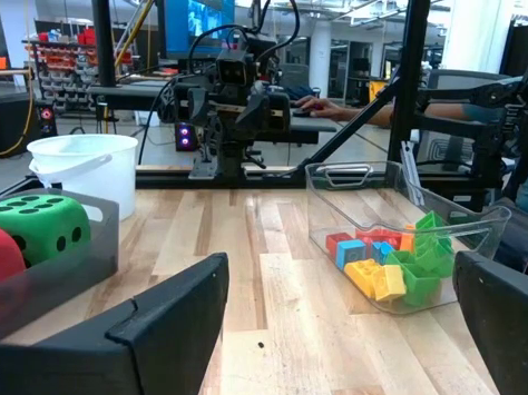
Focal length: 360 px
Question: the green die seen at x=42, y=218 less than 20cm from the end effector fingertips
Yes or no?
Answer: No.

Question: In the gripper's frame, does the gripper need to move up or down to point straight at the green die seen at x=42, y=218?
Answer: Down.

